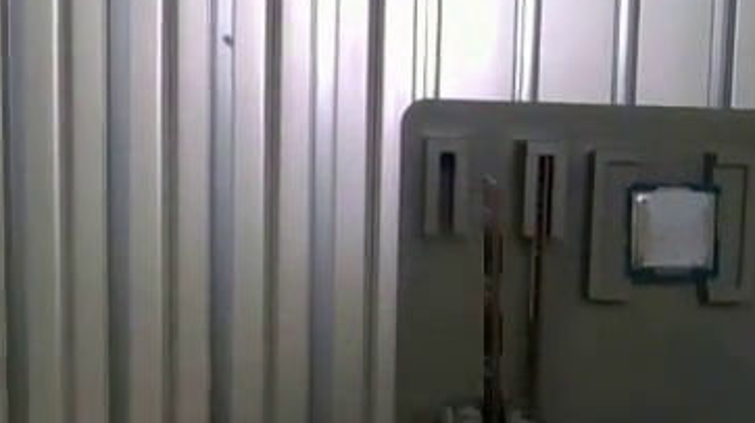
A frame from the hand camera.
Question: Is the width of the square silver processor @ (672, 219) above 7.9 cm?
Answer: No.

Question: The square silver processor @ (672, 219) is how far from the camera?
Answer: 312 mm.

